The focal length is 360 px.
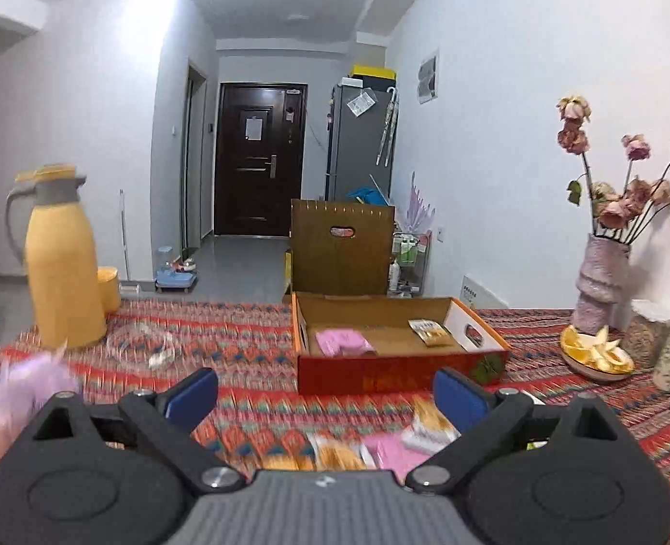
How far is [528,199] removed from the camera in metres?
1.22

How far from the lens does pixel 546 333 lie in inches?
28.69

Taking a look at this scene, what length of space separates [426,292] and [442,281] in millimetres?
237

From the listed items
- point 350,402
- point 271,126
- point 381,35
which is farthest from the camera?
point 271,126

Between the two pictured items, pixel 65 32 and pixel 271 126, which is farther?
pixel 271 126

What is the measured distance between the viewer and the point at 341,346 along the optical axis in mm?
588

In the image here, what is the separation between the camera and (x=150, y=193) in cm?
253.5

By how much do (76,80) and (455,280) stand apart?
3.24 m

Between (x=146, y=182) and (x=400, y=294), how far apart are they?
2.08m

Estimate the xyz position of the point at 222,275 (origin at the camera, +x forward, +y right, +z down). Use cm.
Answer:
(326.4, -104.6, 2.6)

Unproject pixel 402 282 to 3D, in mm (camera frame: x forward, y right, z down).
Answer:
(2347, 445, 64)

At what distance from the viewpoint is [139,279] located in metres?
2.69

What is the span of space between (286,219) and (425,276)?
9.889ft

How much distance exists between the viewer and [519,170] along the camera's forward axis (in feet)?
4.19

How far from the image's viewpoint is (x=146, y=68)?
7.212 feet

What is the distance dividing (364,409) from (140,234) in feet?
8.85

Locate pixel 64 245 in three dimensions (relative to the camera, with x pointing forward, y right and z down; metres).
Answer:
(0.462, -0.435, -0.047)

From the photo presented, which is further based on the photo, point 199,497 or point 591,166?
point 591,166

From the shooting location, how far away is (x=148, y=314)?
2.195 feet

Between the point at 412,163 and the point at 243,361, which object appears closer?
the point at 243,361

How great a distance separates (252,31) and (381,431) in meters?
4.67

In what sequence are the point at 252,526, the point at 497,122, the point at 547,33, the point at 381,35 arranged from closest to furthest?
the point at 252,526, the point at 547,33, the point at 497,122, the point at 381,35

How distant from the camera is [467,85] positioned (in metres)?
1.66
